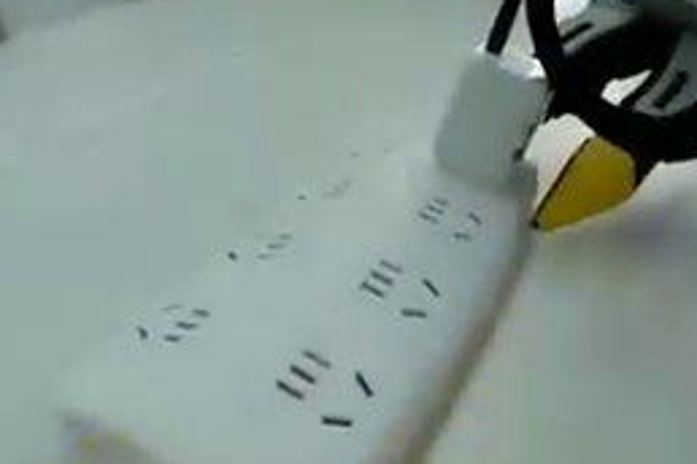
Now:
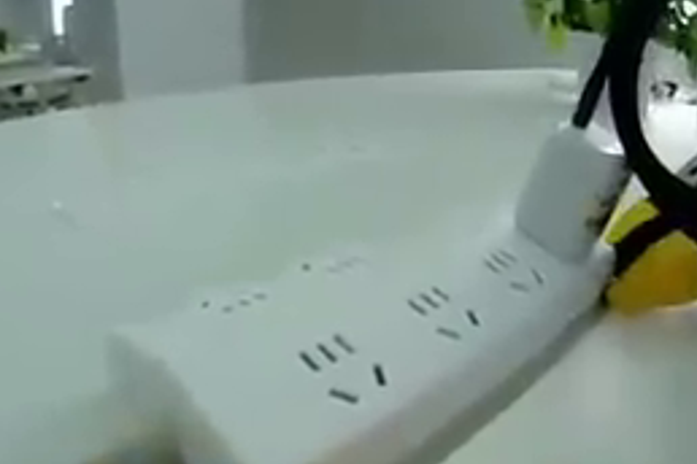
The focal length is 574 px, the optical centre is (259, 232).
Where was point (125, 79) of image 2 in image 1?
[6, 19]
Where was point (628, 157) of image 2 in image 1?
moved
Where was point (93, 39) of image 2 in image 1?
out of view
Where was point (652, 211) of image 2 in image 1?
moved
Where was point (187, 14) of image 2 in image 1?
out of view
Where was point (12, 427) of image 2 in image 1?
out of view
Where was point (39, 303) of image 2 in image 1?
out of view
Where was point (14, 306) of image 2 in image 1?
out of view
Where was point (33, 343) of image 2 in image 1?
out of view
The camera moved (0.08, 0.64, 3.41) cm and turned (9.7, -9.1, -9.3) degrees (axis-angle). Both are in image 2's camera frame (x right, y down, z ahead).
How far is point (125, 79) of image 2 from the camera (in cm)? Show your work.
Same point in image 1: (6, 19)
Lens distortion: too large to triangulate
Depth ~ 247.3 cm
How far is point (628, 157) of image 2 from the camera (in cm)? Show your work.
Same point in image 1: it moved, so can't triangulate
Depth ~ 18.5 cm
